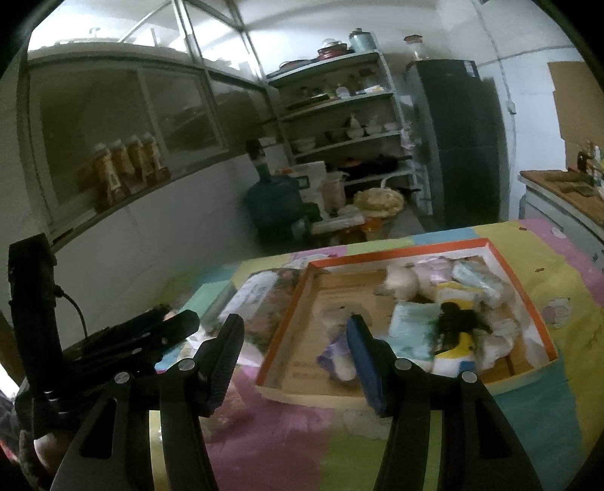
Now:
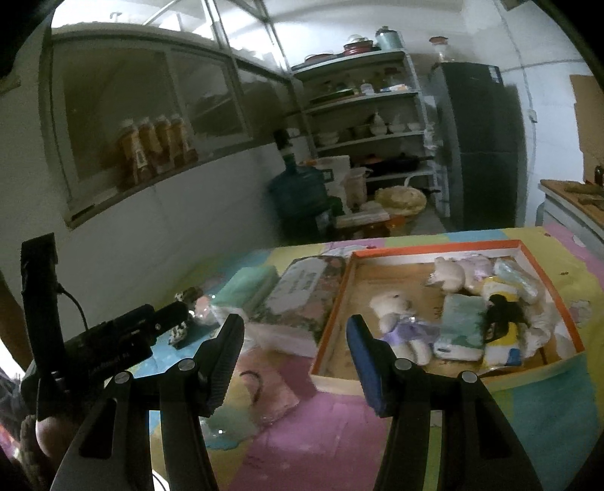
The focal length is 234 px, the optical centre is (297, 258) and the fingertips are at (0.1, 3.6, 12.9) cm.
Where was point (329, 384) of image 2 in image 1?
[276, 394]
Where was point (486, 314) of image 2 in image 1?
[437, 323]
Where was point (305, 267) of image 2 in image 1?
[258, 281]
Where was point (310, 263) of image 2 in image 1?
[263, 277]
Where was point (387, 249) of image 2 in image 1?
[347, 257]
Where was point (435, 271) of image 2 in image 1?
[386, 279]
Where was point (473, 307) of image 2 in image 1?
[423, 316]
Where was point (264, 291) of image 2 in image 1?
[220, 305]
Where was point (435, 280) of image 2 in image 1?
[385, 289]
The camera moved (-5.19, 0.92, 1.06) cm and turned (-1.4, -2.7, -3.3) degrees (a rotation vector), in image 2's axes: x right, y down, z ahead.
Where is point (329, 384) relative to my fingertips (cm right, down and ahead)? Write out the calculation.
Match in image 1: (276, 394)
Lens distortion: too large to triangulate
Depth by eye ≈ 19.1 cm
Right of the camera ≈ 3.0 cm
Down from the camera ≈ 11.6 cm
From the fingertips = (right, down, depth) − fingertips = (3.0, 11.6, 19.1) − (0.1, 3.6, 12.9) = (2.9, 8.0, 6.2) cm
If I closed now, would that point be between the fingertips? no
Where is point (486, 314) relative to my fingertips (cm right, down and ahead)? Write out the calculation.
Match in image 1: (437, 323)
Lens distortion: too large to triangulate
Depth by eye ≈ 17.3 cm
Right of the camera ≈ 19.1 cm
Down from the camera ≈ 5.6 cm
From the fingertips = (right, down, depth) − fingertips = (19.1, 5.6, 17.3) − (0.1, 3.6, 12.9) = (19.0, 2.0, 4.4) cm
If I closed now, would that point be between the fingertips? no
